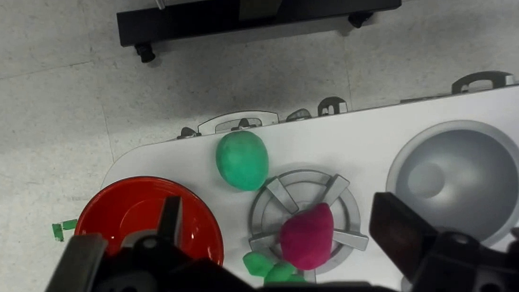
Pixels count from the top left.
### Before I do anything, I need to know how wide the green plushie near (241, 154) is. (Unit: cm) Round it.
Approx. 6 cm

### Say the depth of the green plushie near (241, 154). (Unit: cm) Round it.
Approx. 42 cm

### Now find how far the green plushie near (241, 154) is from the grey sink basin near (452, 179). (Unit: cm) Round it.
Approx. 28 cm

